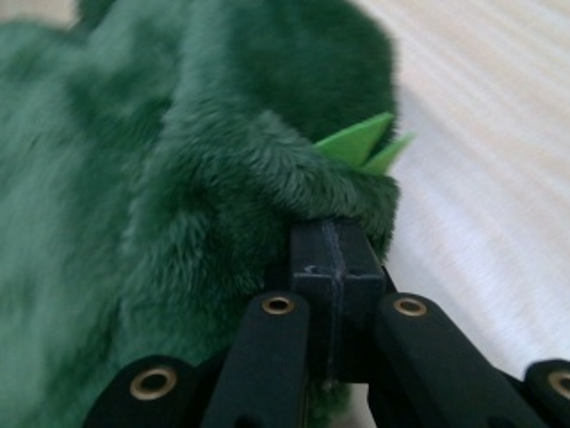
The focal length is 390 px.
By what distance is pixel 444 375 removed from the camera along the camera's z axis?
54mm

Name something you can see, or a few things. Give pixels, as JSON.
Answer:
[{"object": "light green tag", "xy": [360, 141]}]

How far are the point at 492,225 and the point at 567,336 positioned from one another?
1.48 inches

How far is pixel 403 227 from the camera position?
0.133m

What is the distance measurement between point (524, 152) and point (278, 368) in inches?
4.92

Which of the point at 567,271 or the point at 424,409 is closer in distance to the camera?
the point at 424,409

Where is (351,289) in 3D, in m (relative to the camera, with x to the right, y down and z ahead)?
(0.013, 0.015, 0.075)

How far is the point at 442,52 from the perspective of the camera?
160 mm

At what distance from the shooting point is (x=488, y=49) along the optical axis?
0.514ft

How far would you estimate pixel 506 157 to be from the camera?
136 millimetres

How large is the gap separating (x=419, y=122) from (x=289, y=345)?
0.381 ft

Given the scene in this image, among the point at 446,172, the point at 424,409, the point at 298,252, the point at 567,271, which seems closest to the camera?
the point at 424,409

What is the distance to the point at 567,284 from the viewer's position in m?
0.116

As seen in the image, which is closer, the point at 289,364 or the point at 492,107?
the point at 289,364

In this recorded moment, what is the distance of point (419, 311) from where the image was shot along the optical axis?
69 millimetres

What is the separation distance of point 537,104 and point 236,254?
0.416 ft

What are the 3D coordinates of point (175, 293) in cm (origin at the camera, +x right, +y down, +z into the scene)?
(-2.5, 1.8, 8.7)

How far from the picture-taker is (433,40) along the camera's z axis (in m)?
0.164
